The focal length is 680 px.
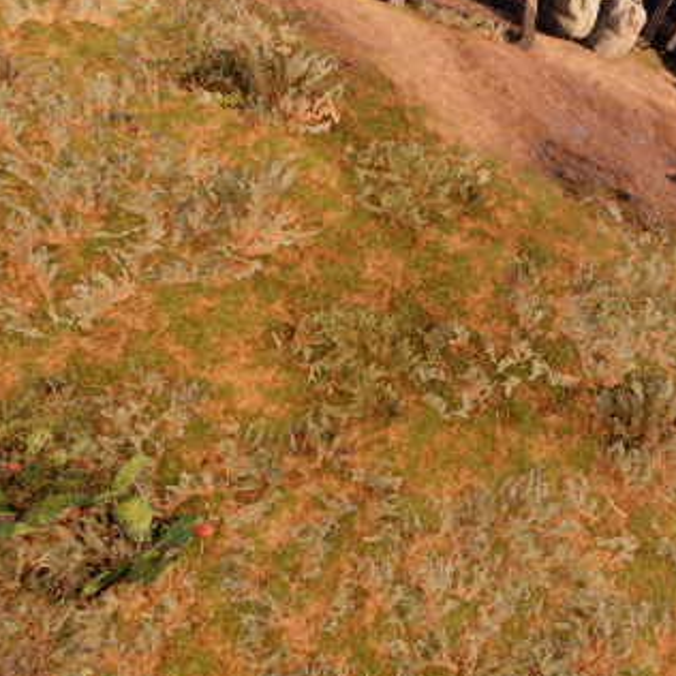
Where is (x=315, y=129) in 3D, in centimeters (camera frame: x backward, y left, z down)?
(-379, 10, -116)

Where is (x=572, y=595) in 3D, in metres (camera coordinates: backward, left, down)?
(-2.58, -0.91, 0.99)

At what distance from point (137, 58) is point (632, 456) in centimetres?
328

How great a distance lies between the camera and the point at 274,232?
3.38 meters

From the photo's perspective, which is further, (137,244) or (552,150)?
(552,150)

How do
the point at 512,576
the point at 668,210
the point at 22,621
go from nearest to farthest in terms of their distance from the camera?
1. the point at 22,621
2. the point at 512,576
3. the point at 668,210

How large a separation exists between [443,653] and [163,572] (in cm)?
99

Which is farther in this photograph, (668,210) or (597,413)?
(668,210)

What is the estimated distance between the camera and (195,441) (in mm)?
2897

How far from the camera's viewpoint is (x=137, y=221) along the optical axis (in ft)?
10.9

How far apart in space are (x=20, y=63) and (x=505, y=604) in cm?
332

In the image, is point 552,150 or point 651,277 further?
point 552,150

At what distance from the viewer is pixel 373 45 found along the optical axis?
460cm

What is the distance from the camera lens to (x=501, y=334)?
3.37 m

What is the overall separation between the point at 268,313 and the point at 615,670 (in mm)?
2041

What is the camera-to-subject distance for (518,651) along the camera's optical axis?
241cm

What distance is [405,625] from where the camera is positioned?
8.52 feet

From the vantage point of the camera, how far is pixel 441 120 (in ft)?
13.8

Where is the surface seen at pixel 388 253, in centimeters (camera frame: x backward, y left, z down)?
(-349, -27, -44)

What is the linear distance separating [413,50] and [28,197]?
2782mm

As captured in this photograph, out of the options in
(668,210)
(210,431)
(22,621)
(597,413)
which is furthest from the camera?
(668,210)

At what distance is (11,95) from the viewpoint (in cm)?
353

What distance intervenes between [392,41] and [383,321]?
256 cm
